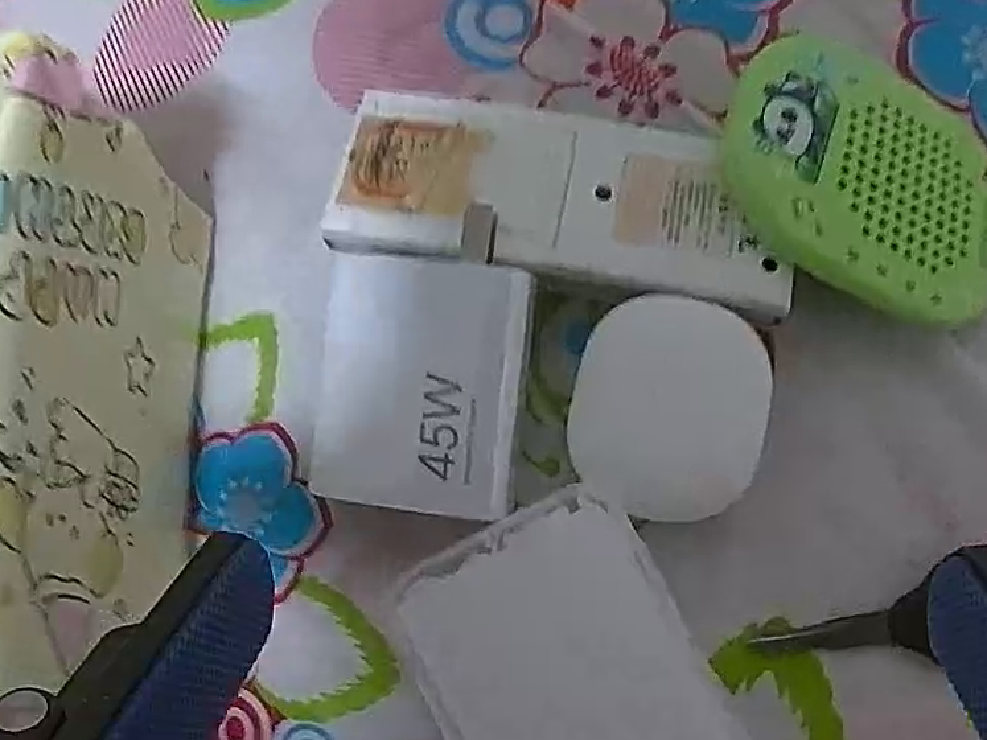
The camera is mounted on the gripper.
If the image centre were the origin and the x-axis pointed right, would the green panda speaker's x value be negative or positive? Positive.
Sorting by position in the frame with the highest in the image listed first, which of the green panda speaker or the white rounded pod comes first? The green panda speaker.
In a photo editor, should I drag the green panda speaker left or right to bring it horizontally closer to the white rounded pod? Left.
